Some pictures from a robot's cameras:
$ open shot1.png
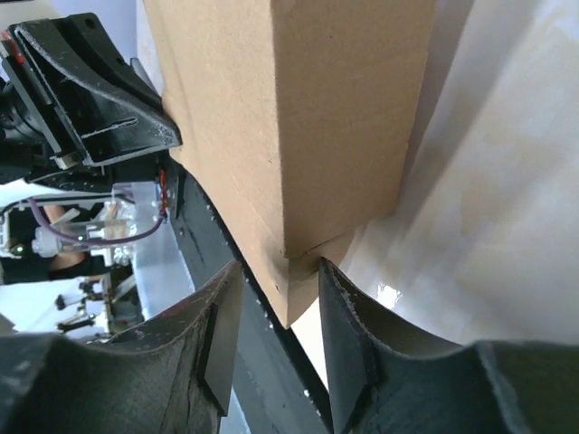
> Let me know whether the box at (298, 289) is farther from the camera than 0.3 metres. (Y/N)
N
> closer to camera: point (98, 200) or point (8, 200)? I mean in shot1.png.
point (8, 200)
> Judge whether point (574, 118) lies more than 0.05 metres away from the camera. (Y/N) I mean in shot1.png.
Y
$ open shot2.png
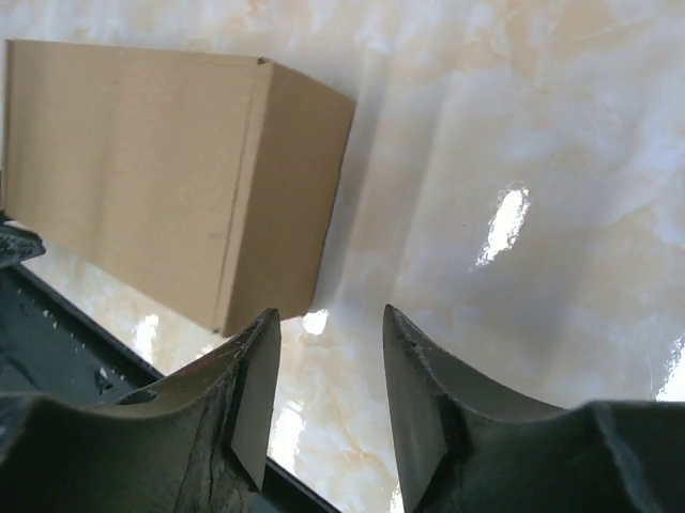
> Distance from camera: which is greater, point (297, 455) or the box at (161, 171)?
point (297, 455)
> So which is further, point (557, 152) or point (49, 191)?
point (49, 191)
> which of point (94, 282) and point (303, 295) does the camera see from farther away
point (94, 282)
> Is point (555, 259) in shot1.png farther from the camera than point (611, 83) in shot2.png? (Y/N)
N
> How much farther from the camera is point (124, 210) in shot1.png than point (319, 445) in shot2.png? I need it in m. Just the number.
0.685
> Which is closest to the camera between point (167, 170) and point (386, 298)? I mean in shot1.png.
point (386, 298)
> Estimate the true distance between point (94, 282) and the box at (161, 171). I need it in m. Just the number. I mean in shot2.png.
0.169
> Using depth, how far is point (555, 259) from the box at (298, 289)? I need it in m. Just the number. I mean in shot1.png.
0.089
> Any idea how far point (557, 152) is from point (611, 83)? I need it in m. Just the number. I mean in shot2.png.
0.024
